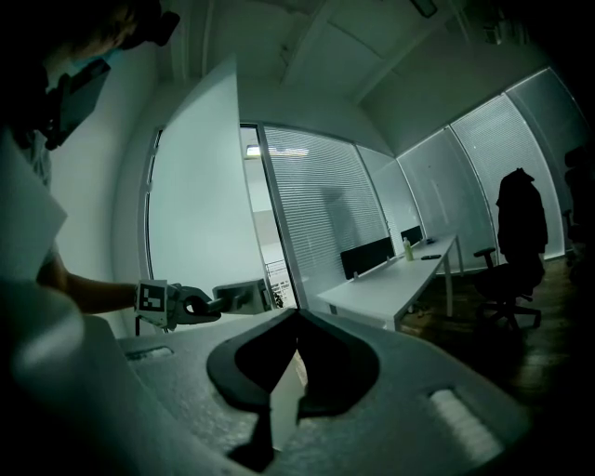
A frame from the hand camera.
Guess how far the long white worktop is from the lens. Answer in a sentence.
Along the camera's viewing axis, the long white worktop is 2.5 feet out.
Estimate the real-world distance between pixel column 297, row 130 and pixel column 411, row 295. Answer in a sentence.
Taking depth into account, pixel column 297, row 130 and pixel column 411, row 295 are 5.4 feet apart.
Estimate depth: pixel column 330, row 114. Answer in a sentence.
The camera depth at pixel column 330, row 114 is 5.1 feet.
